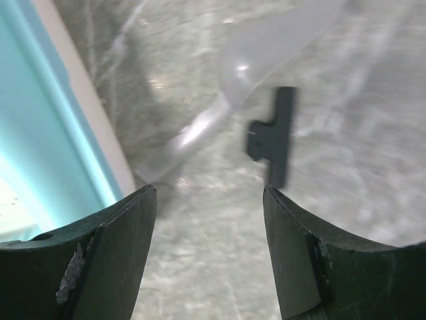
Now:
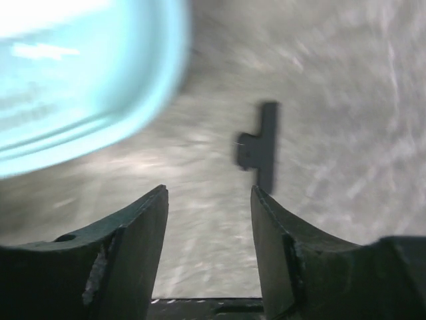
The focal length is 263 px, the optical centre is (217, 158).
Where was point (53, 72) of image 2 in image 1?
hidden
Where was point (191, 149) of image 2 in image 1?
[177, 262]
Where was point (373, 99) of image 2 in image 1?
[340, 196]
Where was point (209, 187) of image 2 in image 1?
[201, 289]
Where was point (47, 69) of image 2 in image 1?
hidden
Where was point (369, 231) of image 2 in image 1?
hidden
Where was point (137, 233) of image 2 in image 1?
on the gripper
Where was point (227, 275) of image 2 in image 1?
out of view
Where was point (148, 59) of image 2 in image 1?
hidden
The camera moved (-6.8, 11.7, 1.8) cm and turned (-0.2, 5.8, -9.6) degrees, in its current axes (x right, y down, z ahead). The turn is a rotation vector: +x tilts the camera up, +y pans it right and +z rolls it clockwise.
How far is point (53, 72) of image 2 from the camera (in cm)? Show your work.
In image 1: hidden, so can't triangulate
Depth ≈ 15.6 cm
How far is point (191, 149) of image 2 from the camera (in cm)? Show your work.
In image 1: (177, 262)
Lens distortion: small
Without the rotation = (177, 262) rotated by (0.2, -5.8, 9.6) degrees = (132, 253)
Parallax in y = 253 − 149 = 104 px
Pixels from centre = 253 − 158 = 95 px
Depth = (focal length × move down − pixels from centre × move ahead) ÷ parallax = (263 × 11.7 − 95 × 1.8) ÷ 104 = (3077.1 − 171) ÷ 104 = 2906.1 ÷ 104 = 27.9 cm
